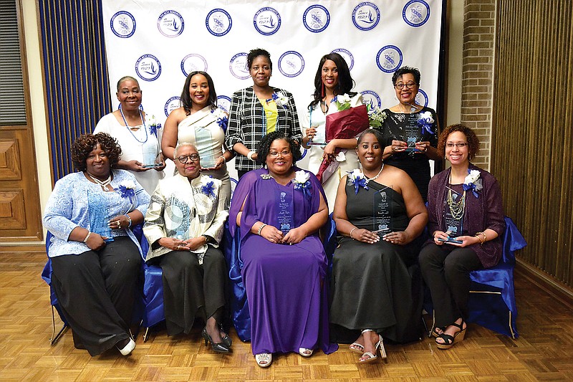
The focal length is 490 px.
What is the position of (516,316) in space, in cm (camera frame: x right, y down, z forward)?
(145, 79, 312)

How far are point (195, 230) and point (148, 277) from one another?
1.38 feet

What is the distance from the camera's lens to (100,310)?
3.02 m

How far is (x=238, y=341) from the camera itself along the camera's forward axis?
10.7ft

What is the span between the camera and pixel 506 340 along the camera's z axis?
3.16m

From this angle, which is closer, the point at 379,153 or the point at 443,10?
the point at 379,153

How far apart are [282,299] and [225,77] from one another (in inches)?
111

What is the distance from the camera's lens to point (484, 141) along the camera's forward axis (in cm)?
516

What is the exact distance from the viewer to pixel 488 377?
8.89ft

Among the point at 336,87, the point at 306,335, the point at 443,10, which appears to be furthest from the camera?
the point at 443,10

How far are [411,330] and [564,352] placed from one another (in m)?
0.89

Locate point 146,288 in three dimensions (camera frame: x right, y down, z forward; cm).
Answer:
(-91, 64, 322)

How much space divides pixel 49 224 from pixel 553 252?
377 centimetres

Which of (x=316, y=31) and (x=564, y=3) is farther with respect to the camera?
(x=316, y=31)

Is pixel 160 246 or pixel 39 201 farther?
pixel 39 201

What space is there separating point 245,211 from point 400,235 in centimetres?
103

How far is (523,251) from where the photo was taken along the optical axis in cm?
452

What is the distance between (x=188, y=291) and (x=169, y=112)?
2564 millimetres

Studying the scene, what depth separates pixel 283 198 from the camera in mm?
3266

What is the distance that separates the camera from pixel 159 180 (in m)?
3.66

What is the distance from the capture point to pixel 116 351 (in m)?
3.12

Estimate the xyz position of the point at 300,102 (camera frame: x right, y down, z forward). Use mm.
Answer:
(144, -917, 5102)

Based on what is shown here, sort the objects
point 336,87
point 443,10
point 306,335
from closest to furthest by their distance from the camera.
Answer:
point 306,335, point 336,87, point 443,10
